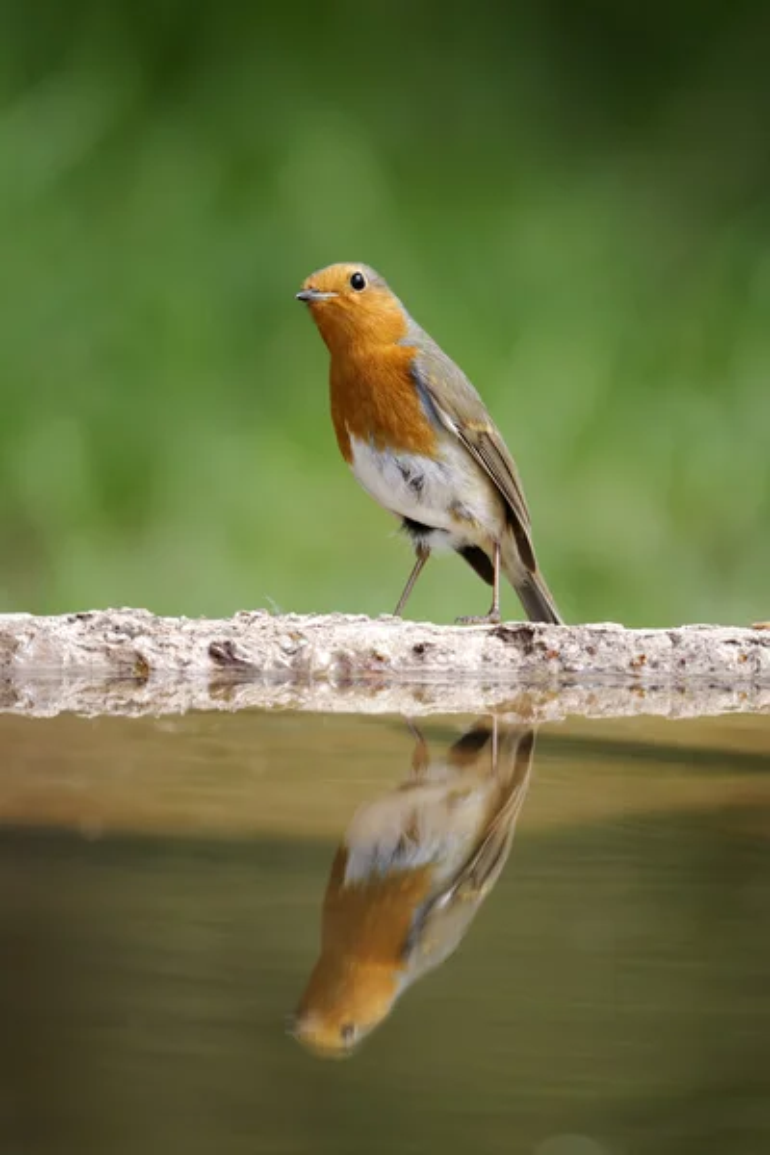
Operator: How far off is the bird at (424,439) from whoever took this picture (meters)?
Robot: 0.943 m.
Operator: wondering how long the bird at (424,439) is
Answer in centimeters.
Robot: 13.0 cm.
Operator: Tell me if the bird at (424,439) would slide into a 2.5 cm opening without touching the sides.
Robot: No.
